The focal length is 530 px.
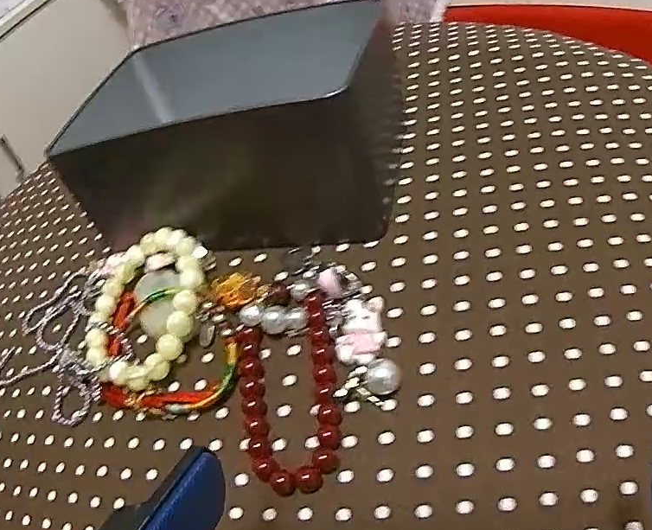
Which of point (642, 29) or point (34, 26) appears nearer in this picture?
point (34, 26)

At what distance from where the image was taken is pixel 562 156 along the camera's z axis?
0.717ft

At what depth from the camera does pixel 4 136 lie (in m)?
0.76

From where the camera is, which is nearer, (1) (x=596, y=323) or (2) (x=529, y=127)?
(1) (x=596, y=323)

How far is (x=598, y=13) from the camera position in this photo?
1.06m

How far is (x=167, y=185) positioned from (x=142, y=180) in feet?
0.04

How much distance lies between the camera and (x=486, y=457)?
0.14 metres

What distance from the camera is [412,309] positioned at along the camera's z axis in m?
0.18

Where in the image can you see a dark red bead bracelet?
(290,405)

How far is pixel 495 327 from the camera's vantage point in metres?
0.17

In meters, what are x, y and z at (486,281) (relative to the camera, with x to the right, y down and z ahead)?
(0.057, 0.006, 0.185)

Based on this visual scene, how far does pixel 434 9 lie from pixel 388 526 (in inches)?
49.97

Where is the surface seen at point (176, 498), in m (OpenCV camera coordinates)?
(-0.030, 0.043, 0.093)

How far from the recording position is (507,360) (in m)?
0.16

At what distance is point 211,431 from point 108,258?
12.0 centimetres

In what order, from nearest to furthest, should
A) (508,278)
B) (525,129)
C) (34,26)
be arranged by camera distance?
(508,278), (525,129), (34,26)

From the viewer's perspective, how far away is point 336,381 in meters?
0.17
